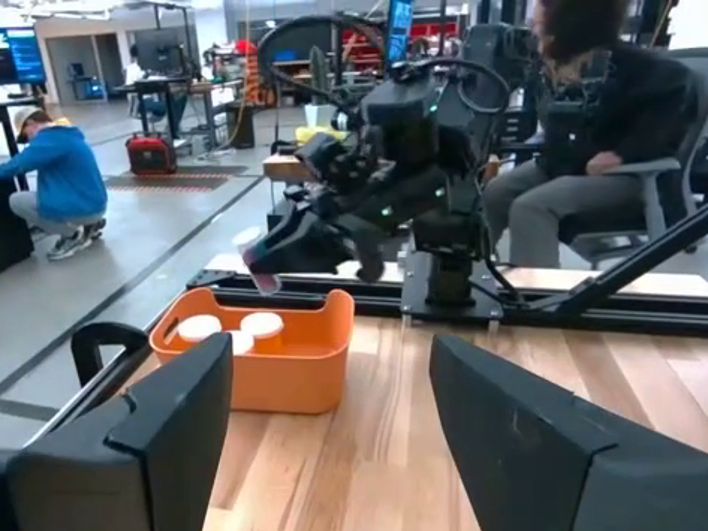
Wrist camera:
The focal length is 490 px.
How far would my fingertips travel in a straight line to get to the white cap located at (244, 338)? Round it.
40 cm
Teleop question: on the wrist feed, do I drive up or down to aim at the orange bin located at (288, 382)?
down
Tell me which way, left or right, the TCP should go for the orange bin located at (288, 382).
left
how far forward along the tool axis is the round cap located at (198, 322) relative to the finger tips
Round it.
38 cm
Is the round cap located at (198, 322) to your left, gripper-wise? Write 1 for yes and 0 for no.
1
please estimate depth for the orange bin located at (288, 382)
Round it.
46 cm
